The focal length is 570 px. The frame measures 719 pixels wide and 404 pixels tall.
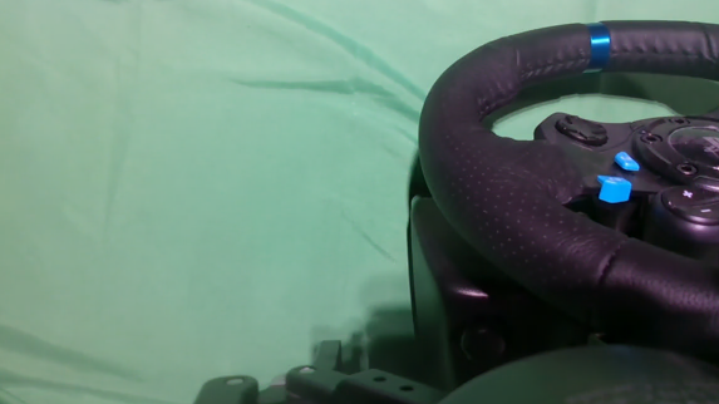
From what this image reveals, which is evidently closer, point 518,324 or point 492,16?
point 518,324

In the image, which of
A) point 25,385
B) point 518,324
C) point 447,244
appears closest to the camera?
point 518,324

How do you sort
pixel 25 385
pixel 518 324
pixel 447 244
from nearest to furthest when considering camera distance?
pixel 518 324, pixel 447 244, pixel 25 385

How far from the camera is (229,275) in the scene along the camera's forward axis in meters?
0.426

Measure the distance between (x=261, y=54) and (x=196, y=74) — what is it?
5.1 cm

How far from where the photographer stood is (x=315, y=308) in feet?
1.395

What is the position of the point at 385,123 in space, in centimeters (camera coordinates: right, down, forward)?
(2.0, -5.9, 42.4)

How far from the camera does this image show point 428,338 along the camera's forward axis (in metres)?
0.337

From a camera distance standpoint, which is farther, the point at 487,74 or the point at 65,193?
the point at 65,193

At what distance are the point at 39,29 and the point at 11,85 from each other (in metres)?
0.047

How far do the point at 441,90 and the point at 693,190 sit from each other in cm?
12.3

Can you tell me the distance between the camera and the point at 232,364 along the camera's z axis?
1.393ft

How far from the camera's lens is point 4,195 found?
427mm

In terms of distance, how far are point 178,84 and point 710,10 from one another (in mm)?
397

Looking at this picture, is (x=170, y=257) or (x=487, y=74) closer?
(x=487, y=74)

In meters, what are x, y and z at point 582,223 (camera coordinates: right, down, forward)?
(0.077, 0.008, 0.196)

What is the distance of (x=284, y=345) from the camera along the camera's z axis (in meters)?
0.425

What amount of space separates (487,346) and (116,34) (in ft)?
1.127

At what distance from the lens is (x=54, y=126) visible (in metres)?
0.427

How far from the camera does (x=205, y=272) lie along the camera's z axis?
0.426 metres

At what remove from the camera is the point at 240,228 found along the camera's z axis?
426mm

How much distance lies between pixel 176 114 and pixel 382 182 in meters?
0.161

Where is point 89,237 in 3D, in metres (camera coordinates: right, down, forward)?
(-0.201, 0.027, 0.427)
